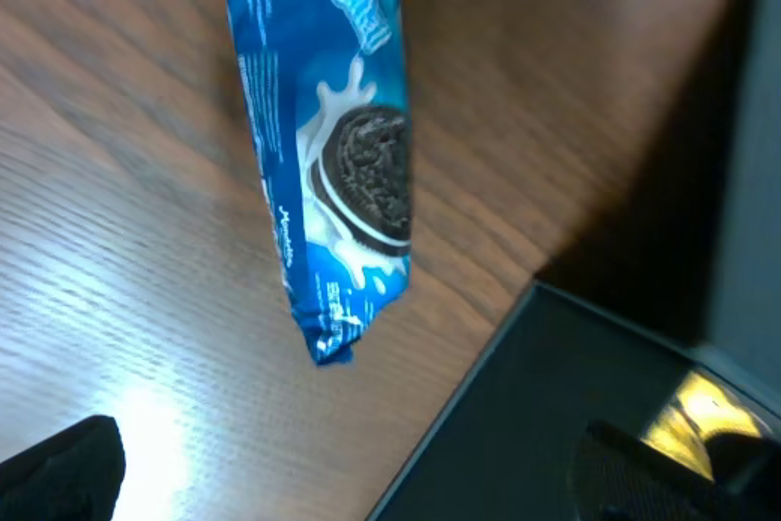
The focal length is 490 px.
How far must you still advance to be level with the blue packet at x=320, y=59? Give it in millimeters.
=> 76
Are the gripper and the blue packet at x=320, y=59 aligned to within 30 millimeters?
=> Nope
